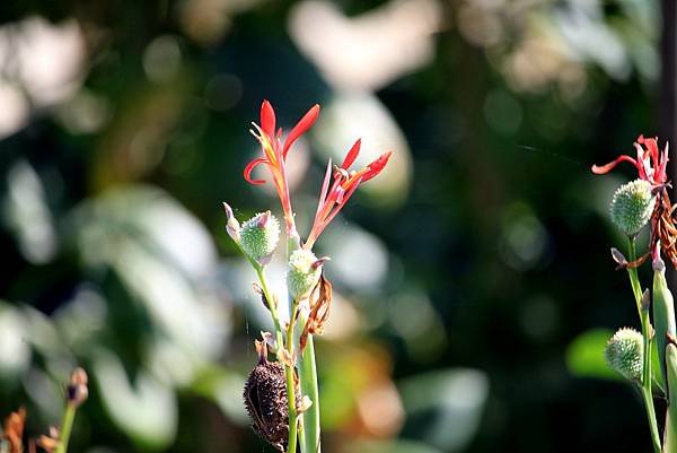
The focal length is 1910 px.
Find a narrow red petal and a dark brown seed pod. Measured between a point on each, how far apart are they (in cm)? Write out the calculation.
Narrow red petal: at (324, 189), depth: about 85.6 cm
Dark brown seed pod: at (267, 400), depth: about 86.7 cm
Gap across the image: about 9.9 cm
Depth gap = 86.7 - 85.6 = 1.1 cm
Distance = sqrt(gap across the image^2 + depth gap^2) = sqrt(9.9^2 + 1.1^2) = 10.0 cm
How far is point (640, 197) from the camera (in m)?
0.844
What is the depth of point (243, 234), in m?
0.860
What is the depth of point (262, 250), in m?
0.859
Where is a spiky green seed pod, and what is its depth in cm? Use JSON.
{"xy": [632, 206], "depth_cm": 84.5}
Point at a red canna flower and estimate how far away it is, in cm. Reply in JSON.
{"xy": [278, 154], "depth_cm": 85.2}
